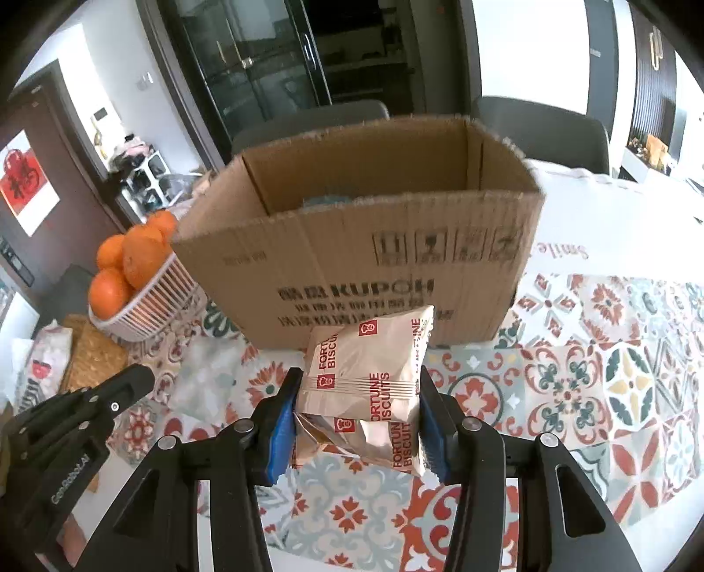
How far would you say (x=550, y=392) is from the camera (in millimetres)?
184

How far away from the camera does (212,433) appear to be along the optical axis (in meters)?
0.22

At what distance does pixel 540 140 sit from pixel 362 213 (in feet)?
1.85

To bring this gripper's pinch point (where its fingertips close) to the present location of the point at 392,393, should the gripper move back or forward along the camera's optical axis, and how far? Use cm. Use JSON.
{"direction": "back", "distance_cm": 4.1}

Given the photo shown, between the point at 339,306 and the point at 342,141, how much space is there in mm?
157

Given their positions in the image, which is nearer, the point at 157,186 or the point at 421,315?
the point at 421,315

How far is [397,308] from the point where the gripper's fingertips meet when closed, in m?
0.07

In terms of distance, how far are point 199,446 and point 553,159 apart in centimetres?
68.1

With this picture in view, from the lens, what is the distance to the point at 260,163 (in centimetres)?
24.2

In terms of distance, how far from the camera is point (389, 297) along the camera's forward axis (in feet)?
0.58

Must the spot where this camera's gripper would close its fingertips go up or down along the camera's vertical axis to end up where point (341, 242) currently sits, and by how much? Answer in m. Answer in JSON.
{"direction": "up", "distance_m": 0.068}

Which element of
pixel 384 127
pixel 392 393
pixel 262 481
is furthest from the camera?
pixel 384 127

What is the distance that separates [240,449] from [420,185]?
0.27 meters

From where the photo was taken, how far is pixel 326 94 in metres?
1.06

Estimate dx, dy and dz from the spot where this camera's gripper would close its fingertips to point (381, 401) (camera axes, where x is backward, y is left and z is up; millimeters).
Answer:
(42, -8, 3)

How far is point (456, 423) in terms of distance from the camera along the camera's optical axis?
76 millimetres

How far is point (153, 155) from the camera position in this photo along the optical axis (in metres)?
1.17

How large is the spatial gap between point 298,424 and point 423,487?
5.54 inches

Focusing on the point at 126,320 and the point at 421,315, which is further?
the point at 126,320

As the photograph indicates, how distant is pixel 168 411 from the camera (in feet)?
0.81

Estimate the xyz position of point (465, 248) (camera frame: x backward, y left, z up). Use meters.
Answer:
(-0.136, -0.059, 0.029)

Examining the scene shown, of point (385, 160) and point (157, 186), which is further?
point (157, 186)

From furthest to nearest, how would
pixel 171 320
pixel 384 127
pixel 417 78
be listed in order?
pixel 417 78, pixel 171 320, pixel 384 127

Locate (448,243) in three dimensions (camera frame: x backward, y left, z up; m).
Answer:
(-0.135, -0.049, 0.031)

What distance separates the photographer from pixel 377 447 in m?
0.09

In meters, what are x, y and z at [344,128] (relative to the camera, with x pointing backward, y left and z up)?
(-0.213, 0.010, 0.161)

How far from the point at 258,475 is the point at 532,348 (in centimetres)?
24.4
